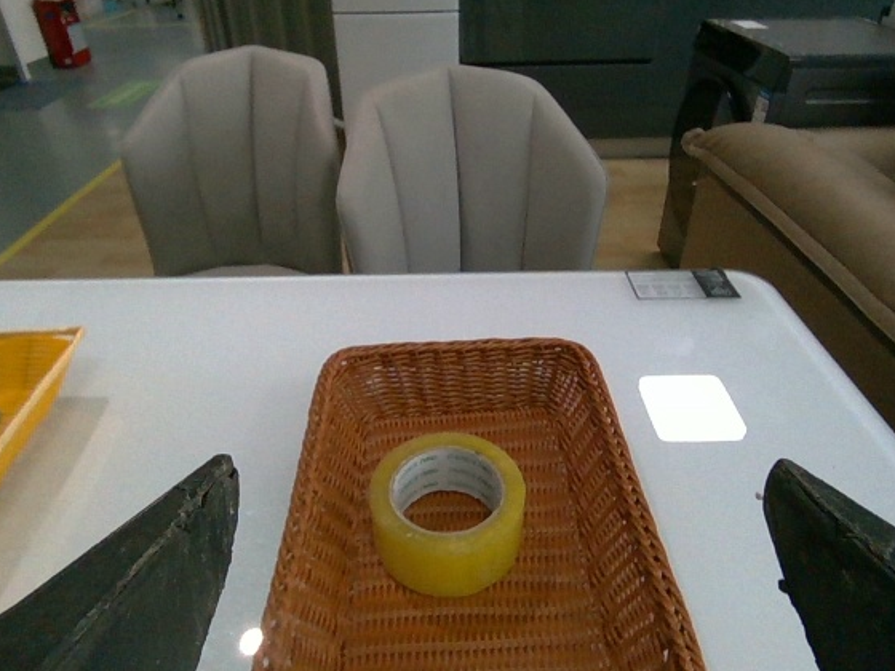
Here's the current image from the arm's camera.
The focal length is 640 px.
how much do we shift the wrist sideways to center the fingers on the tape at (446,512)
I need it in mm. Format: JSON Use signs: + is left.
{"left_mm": 11}

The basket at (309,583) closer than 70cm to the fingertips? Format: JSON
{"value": true}

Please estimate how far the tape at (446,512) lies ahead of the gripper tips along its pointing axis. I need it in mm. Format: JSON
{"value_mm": 281}

